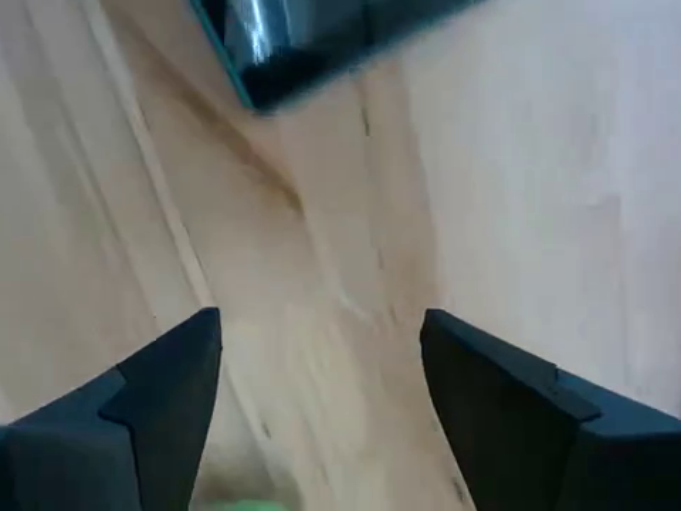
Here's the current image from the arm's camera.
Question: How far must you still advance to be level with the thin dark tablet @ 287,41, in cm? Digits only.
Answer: 9.0

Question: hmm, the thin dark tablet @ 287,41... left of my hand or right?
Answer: left

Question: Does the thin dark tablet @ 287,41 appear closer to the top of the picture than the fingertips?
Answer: yes

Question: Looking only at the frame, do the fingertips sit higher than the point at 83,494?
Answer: yes

